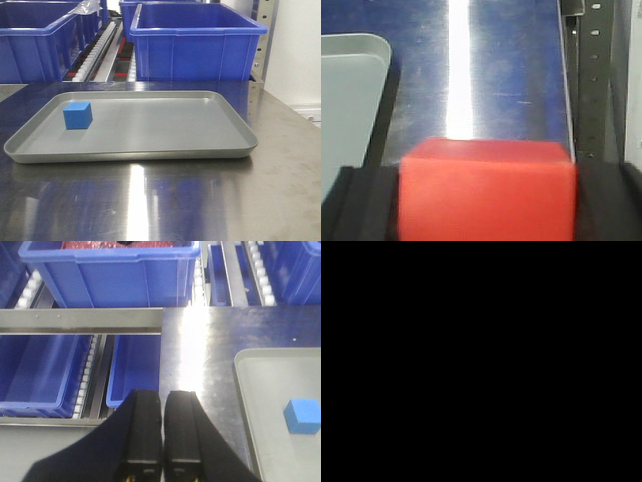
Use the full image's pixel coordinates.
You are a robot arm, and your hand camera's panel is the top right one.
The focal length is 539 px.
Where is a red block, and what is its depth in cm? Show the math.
Position in the image: (487, 216)
Endpoints: (398, 235), (572, 239)
Apparent span = sqrt((572 - 398)**2 + (239 - 235)**2) = 174 px
Real span ~ 3.2 cm
Distance = focal length * real span / apparent span = 539 * 3.2 / 174 = 9.9 cm
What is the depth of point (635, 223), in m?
0.094
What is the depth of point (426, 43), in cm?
47.4
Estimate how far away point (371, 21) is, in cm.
50.6
